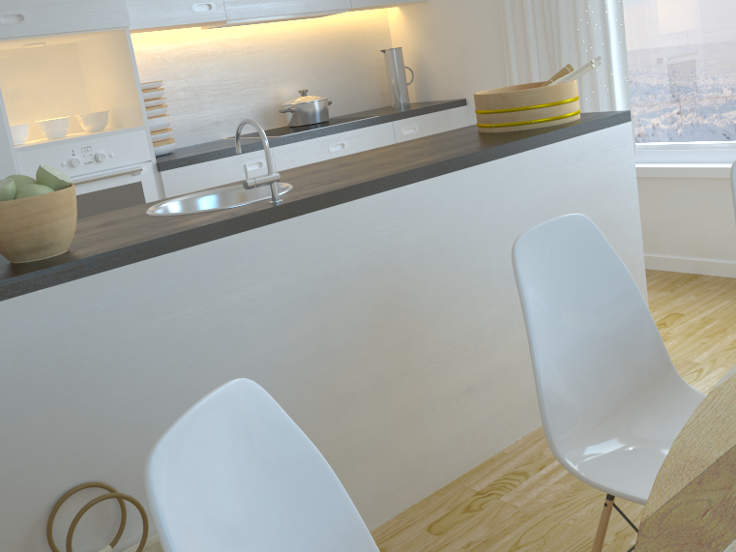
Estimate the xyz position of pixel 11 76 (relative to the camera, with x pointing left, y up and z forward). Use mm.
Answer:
(1635, 915, 3954)

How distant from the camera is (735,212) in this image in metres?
2.07

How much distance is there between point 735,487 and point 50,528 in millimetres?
1384

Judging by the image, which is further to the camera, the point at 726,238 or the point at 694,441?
the point at 726,238

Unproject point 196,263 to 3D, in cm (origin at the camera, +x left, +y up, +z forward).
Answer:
(39, 3, 199)

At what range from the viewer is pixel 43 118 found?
4.07 meters

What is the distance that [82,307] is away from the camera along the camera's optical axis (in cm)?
183

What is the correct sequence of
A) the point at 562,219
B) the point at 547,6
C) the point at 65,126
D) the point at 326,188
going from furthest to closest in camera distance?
the point at 547,6 > the point at 65,126 > the point at 326,188 > the point at 562,219

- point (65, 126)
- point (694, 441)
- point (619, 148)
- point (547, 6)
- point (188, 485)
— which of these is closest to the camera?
point (188, 485)

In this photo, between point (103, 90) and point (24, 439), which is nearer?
point (24, 439)

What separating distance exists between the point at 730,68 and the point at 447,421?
2366mm

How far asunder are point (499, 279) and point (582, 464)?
112cm

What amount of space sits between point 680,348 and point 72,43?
3086 mm

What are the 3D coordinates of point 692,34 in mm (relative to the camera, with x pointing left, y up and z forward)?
(-1537, 1142, 3921)

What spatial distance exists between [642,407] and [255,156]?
2755mm

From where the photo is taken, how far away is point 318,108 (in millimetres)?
4714

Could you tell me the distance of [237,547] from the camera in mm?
1045

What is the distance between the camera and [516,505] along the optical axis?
2.42 metres

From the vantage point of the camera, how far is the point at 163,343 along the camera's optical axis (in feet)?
6.42

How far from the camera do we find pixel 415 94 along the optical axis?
5.34 m

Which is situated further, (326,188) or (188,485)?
(326,188)

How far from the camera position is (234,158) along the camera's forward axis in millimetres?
4073

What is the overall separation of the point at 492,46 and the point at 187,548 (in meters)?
4.22
